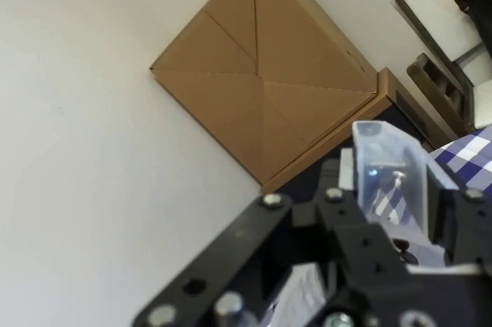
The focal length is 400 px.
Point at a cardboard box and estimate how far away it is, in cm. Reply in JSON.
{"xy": [263, 69], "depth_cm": 126.0}
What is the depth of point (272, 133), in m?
1.35
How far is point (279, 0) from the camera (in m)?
1.16
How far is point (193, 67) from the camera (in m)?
1.26
